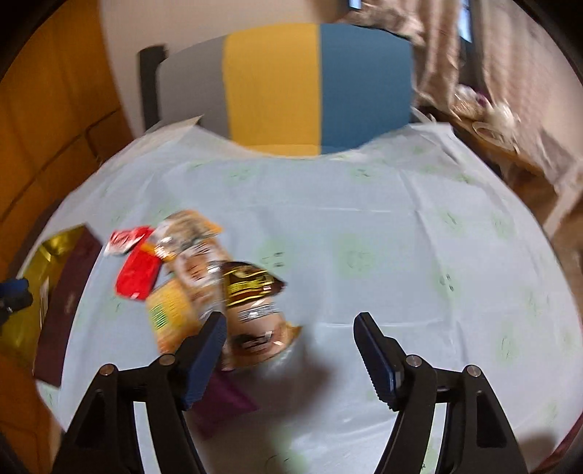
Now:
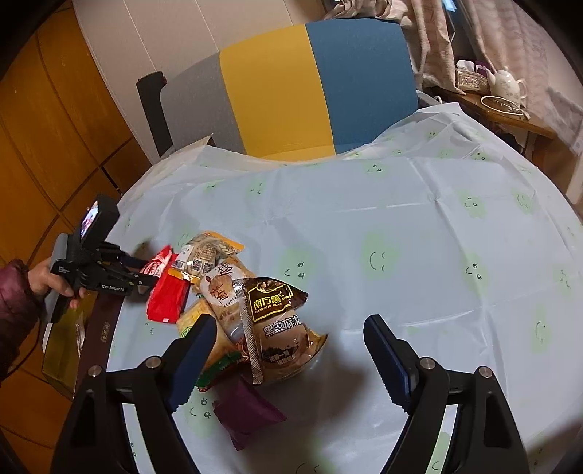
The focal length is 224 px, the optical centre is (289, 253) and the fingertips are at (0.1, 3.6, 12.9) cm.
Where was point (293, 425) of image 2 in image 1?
[262, 415]
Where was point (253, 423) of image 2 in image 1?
[224, 411]
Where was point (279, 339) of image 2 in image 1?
[253, 325]
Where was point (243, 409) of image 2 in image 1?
[213, 395]
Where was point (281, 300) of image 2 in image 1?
[259, 286]
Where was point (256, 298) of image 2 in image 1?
[232, 282]
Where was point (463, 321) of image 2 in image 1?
[435, 328]
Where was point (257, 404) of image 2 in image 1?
[228, 392]
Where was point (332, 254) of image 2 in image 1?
[311, 248]
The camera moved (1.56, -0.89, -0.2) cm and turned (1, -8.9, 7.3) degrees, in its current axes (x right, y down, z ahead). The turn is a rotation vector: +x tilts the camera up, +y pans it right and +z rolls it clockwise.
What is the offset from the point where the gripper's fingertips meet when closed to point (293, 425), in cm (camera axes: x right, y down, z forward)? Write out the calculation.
Same point in image 1: (262, 415)
Lens distortion: too large to triangulate
Estimated depth ≈ 15.9 cm
Right of the camera ≈ 0.4 cm
Down from the camera ≈ 15.6 cm
Offset = (right, down, depth) − fingertips = (0.4, 15.6, 15.9) − (0.1, 3.6, 12.9) = (0.3, 12.0, 3.0) cm
Between the fingers? no
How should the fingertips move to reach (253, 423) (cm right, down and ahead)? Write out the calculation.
Same point in image 1: (224, 411)
Lens distortion: too large to triangulate
Estimated depth ≈ 14.6 cm
Right of the camera ≈ -3.0 cm
Down from the camera ≈ 14.2 cm
Offset = (right, down, depth) − fingertips = (-3.0, 14.2, 14.6) − (0.1, 3.6, 12.9) = (-3.1, 10.6, 1.7) cm
Between the fingers? no
